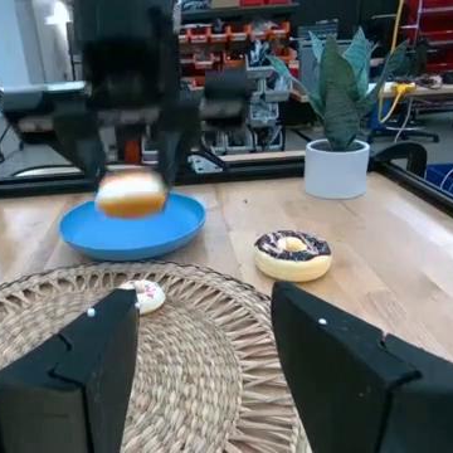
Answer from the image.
How much do the fingers need to go left or right to get in line with the small pale donut @ x=149, y=290?
=> left by 3.1 centimeters
